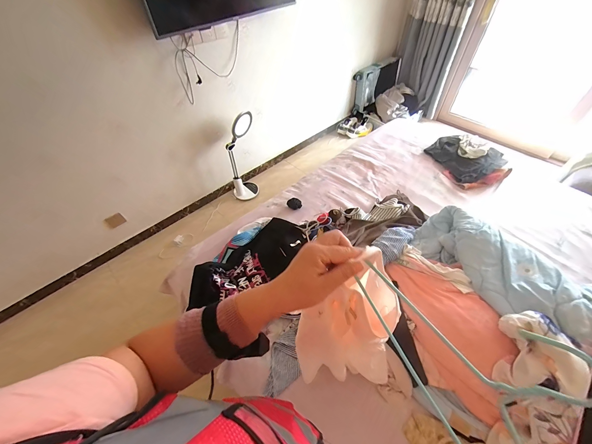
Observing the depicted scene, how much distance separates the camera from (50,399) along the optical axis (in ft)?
0.632

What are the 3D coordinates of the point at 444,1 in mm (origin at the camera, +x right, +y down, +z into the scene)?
(1038, -1545, 1757)

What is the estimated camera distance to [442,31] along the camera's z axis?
6.181 ft

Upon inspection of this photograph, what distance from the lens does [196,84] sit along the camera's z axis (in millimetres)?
1351

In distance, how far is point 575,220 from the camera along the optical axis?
1.179 m

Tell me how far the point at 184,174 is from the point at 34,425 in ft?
5.370

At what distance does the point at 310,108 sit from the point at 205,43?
1.021 meters

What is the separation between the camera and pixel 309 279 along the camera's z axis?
32.9 centimetres

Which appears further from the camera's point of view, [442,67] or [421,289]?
[442,67]

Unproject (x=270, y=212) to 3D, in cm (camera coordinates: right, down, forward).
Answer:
(-12.6, -4.7, 122.0)

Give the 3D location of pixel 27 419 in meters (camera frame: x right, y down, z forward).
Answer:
(-0.182, 0.134, 0.170)

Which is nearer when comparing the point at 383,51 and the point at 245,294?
the point at 245,294

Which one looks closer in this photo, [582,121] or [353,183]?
[353,183]

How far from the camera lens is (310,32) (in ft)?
5.465

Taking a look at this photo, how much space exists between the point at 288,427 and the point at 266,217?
0.875 m

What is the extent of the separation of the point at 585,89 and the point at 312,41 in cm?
191.4

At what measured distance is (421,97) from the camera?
7.345 ft

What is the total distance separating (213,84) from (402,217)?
1234 millimetres

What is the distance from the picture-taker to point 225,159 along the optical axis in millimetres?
1782

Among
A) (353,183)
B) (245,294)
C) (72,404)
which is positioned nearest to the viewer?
(72,404)

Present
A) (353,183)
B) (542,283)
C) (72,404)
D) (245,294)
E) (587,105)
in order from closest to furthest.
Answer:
(72,404) < (245,294) < (542,283) < (353,183) < (587,105)

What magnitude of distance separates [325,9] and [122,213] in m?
1.828

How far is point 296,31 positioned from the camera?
1.600 metres
